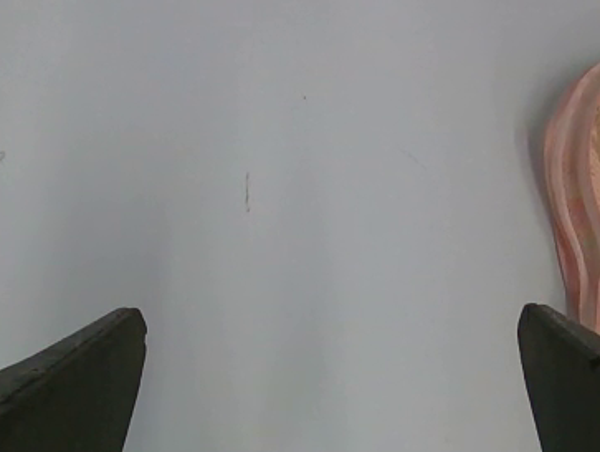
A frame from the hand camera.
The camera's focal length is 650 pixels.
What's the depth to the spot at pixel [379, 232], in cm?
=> 37.7 cm
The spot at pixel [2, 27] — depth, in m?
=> 0.383 m
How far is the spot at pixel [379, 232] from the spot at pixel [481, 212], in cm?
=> 6.6 cm
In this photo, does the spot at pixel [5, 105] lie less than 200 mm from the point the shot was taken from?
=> nope
